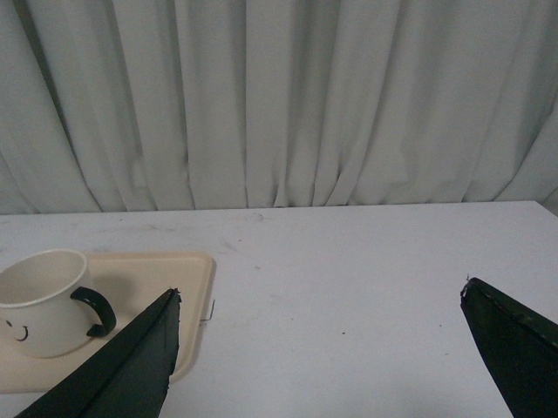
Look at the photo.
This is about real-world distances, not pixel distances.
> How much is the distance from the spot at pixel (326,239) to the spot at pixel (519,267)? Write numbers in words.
eleven inches
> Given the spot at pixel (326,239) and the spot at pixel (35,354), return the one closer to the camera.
the spot at pixel (35,354)
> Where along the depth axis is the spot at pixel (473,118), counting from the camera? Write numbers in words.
twenty-two inches
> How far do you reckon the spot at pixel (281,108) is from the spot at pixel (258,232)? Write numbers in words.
eight inches
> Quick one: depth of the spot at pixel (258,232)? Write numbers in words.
twenty-four inches
